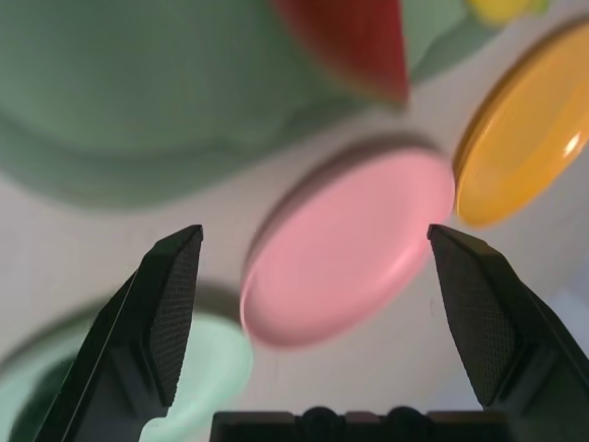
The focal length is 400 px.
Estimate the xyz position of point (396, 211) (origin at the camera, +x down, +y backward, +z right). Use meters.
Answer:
(-0.007, -0.304, 0.077)

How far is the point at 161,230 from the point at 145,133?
58mm

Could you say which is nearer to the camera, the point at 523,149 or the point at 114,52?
the point at 114,52

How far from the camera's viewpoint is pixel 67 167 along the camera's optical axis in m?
0.168

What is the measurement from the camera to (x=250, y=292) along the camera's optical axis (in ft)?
0.864

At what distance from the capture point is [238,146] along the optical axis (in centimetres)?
20.3

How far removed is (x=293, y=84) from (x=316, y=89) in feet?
0.045

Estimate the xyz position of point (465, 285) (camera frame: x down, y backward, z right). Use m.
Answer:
(0.016, -0.103, 0.044)

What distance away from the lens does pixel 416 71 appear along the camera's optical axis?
0.231 m

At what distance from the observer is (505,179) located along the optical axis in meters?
0.363

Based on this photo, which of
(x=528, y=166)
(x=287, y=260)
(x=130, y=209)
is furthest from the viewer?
(x=528, y=166)

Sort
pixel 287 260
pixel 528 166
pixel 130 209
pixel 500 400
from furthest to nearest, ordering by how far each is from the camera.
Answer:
pixel 528 166, pixel 287 260, pixel 130 209, pixel 500 400

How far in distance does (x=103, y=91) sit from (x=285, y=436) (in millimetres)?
148

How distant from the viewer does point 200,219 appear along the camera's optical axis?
0.726 ft

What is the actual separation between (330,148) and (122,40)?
4.94 inches

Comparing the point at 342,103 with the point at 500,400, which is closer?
the point at 500,400

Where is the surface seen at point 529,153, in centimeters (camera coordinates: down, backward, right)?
(-6.0, -35.7, 20.9)

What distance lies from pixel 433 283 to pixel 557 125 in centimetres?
18.6

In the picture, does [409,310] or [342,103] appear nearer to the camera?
[342,103]

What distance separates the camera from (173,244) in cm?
10.6

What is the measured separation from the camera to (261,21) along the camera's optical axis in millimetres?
170

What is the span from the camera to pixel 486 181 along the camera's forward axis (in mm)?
349

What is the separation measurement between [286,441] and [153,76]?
14.8cm
